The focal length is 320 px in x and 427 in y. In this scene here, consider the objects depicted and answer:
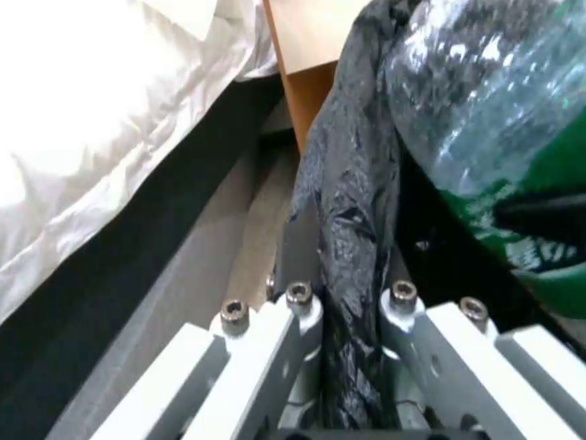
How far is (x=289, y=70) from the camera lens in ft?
2.401

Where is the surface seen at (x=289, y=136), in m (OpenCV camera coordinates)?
(-0.013, -0.232, 1.199)

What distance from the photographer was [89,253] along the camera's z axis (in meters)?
0.416

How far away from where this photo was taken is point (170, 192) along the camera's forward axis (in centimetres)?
54.8

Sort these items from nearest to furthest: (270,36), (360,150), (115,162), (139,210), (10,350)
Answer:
1. (360,150)
2. (10,350)
3. (115,162)
4. (139,210)
5. (270,36)

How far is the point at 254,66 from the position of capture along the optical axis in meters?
0.758

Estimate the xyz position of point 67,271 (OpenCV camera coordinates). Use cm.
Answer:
(-27.1, 4.7, 39.1)

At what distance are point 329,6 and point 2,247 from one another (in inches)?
22.97

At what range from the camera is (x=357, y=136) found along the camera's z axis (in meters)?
0.115

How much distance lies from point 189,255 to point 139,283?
118 mm

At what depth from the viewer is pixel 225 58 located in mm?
573

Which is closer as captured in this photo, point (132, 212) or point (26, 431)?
point (26, 431)

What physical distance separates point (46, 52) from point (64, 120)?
5.3 cm

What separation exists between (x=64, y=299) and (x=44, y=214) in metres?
0.097

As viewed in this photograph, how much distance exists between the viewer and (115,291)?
1.505ft

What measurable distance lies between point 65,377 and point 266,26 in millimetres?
615

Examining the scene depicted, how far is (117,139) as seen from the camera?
0.411m

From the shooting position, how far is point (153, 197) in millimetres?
512

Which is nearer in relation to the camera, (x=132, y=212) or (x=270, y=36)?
(x=132, y=212)

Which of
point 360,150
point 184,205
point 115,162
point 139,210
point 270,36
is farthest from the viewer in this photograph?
point 270,36

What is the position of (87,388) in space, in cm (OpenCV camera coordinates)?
(-26.5, 16.3, 42.0)
